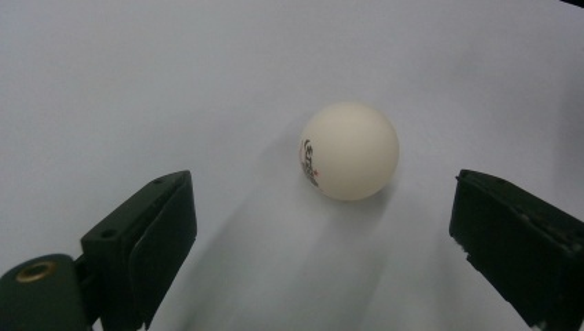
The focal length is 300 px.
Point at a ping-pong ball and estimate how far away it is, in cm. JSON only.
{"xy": [349, 144], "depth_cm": 10.6}
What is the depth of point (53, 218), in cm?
11.5
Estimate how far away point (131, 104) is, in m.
0.156
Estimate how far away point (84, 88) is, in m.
0.159
